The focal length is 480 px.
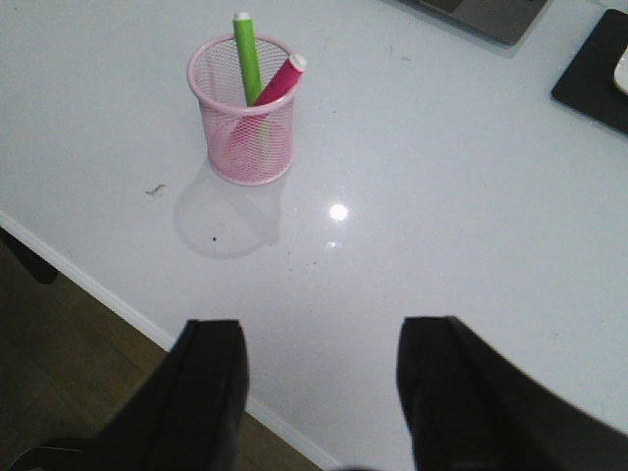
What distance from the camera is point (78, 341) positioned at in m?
1.175

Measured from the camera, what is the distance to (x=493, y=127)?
50.0 centimetres

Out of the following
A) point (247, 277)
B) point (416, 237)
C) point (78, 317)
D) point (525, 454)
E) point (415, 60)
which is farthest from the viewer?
point (78, 317)

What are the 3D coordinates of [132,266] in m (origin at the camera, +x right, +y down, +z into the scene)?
(-0.146, 0.035, 0.400)

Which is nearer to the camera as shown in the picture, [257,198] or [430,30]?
[257,198]

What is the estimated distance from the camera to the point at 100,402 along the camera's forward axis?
1.110m

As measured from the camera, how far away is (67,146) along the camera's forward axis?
457mm

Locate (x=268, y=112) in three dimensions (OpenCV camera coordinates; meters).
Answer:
(-0.032, -0.085, 0.366)

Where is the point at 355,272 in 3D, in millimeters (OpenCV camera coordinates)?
(38, 41, 408)

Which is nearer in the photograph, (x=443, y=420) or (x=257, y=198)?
(x=443, y=420)

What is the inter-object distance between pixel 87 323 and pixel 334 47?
976mm

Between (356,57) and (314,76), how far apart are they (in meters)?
0.057

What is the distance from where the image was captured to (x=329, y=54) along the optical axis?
54.1 centimetres

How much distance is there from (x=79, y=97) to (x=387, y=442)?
425mm

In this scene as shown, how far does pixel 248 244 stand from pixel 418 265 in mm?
147

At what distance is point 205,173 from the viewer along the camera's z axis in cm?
45.0

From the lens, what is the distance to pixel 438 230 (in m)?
0.433

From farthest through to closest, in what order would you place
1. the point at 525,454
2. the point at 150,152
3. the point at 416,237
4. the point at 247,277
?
the point at 150,152
the point at 416,237
the point at 247,277
the point at 525,454

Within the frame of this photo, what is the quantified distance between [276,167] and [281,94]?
0.079 metres

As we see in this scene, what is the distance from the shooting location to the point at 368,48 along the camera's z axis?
0.549 metres

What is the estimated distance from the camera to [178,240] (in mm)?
414

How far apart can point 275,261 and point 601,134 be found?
0.364m

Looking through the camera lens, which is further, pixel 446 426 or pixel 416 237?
pixel 416 237
